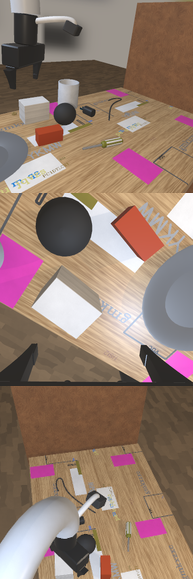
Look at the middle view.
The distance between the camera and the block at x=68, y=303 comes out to 22cm.
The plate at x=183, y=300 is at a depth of 29cm.
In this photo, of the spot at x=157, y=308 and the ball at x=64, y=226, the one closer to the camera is the ball at x=64, y=226.
